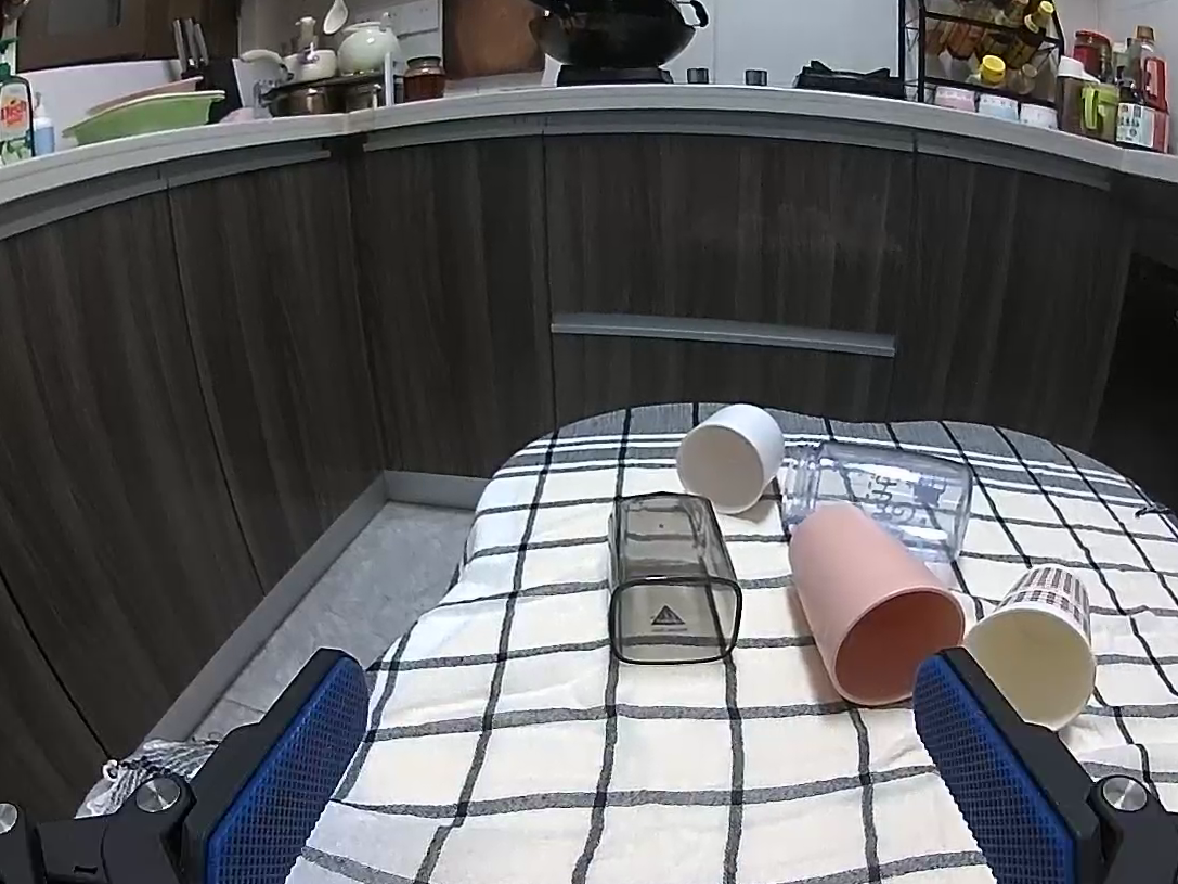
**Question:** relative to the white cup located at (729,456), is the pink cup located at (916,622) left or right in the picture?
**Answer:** right

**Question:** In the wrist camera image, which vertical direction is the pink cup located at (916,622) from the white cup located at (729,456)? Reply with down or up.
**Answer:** down

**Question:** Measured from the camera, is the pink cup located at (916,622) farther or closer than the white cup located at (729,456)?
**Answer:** closer

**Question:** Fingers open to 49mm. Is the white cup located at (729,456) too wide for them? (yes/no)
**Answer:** yes

